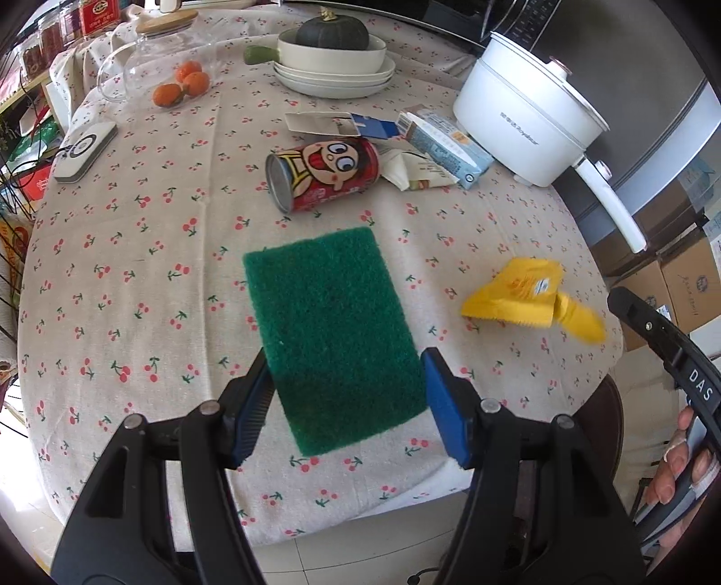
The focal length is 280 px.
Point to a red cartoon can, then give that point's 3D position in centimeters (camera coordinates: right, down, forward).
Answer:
(324, 173), at (-1.8, -8.1, 19.3)

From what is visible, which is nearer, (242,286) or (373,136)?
(242,286)

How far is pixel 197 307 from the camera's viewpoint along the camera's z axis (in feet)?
0.56

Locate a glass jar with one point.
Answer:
(144,58)

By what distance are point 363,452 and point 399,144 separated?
308mm

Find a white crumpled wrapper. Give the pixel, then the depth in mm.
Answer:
(415, 172), 250 mm

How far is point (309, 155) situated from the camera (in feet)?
0.62

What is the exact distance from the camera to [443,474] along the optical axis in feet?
0.51

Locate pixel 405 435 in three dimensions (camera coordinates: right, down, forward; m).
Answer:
(0.039, 0.106, 0.169)

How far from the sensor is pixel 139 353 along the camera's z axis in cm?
14.7

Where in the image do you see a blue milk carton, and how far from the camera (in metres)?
[444, 146], 0.266 metres

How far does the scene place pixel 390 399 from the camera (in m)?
0.10

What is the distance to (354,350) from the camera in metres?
0.10

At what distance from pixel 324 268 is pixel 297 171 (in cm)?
10.6

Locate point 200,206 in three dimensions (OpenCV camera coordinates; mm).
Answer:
(-125, -65, 204)

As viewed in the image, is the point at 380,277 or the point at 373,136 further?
the point at 373,136

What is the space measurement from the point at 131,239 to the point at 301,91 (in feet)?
0.88

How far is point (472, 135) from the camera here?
13.11 inches

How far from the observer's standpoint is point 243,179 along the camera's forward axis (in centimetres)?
22.6

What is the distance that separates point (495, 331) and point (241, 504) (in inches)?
9.07

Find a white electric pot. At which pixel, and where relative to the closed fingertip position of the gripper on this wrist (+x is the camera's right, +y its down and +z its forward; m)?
[527, 121], offset (0.232, -0.245, 0.127)

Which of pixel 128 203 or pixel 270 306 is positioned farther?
pixel 128 203
